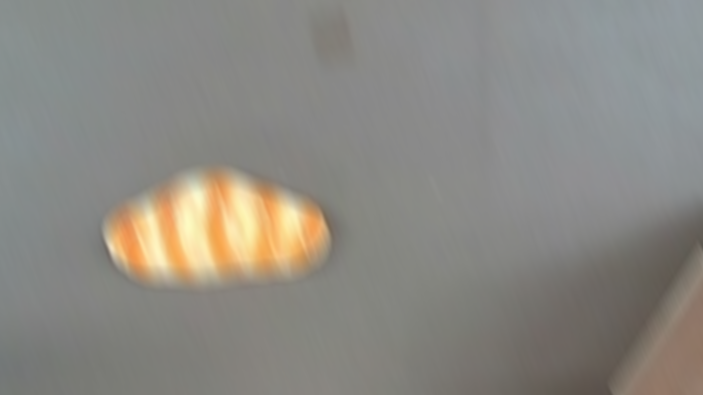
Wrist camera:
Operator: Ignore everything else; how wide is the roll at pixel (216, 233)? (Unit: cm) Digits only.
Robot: 6.4
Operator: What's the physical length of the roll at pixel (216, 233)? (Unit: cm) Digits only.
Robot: 13.4
